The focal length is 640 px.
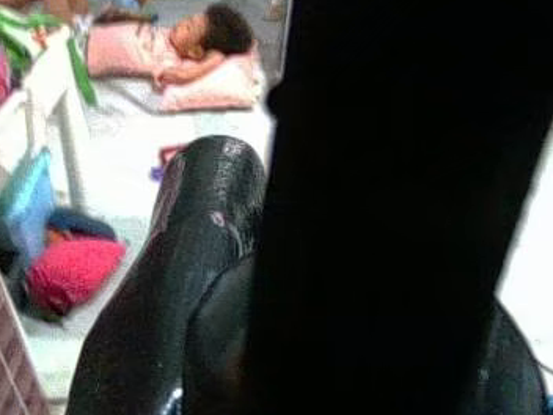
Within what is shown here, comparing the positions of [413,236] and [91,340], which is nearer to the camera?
[413,236]

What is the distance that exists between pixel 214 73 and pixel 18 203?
0.686 m

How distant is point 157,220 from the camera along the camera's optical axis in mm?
89

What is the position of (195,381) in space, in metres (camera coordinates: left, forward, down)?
(0.008, 0.064, 0.017)

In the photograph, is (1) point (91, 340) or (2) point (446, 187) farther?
(1) point (91, 340)

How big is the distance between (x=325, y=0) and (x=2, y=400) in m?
0.833

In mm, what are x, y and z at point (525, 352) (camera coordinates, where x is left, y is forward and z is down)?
(-23, 62, 14)

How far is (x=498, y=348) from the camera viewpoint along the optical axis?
2.40 inches

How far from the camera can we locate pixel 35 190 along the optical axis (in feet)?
3.612

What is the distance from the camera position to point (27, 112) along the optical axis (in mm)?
922

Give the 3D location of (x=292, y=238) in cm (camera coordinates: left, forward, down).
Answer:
(-0.1, 5.5, 0.3)

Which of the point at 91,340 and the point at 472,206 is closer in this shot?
the point at 472,206

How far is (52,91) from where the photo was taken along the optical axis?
3.317 ft

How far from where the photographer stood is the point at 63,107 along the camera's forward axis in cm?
108.5

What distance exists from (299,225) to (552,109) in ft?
0.071

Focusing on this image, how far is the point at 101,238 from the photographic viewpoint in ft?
3.769

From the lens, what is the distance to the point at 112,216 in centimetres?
123.8

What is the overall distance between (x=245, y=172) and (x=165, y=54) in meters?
1.599

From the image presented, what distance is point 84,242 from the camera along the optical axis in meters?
1.094

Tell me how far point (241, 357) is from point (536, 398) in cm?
2.7
